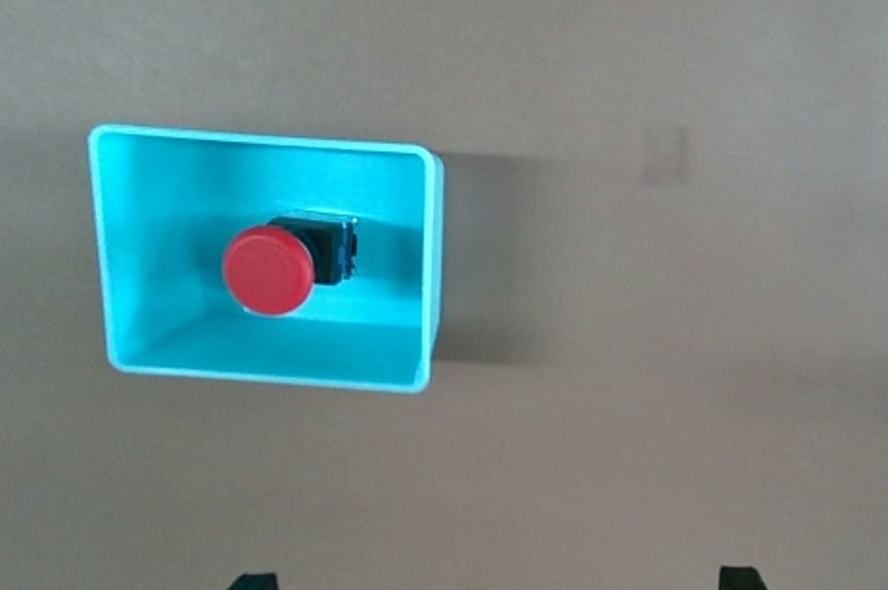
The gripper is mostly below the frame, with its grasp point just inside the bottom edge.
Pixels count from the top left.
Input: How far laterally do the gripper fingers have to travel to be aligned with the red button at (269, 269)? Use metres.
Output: The lateral offset of the red button at (269, 269) from the gripper fingertips is 0.110 metres left.
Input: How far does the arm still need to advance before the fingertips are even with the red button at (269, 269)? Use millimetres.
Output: The forward distance from the fingertips along the gripper's axis to the red button at (269, 269) is 159 millimetres.
